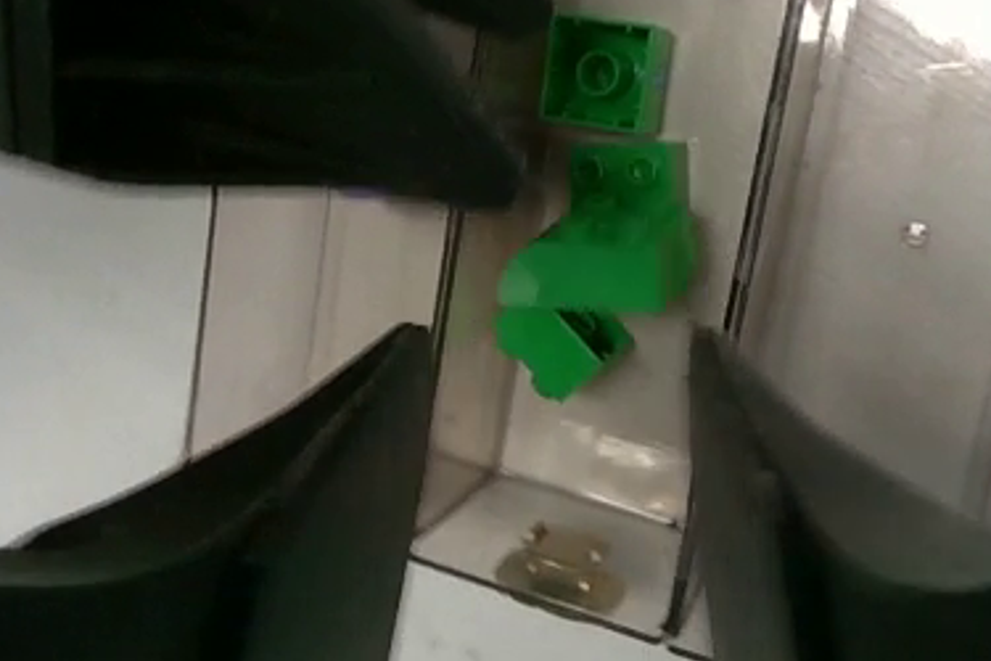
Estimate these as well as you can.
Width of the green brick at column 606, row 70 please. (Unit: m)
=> 0.036 m.
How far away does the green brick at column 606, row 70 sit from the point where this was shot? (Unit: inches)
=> 12.1 in.
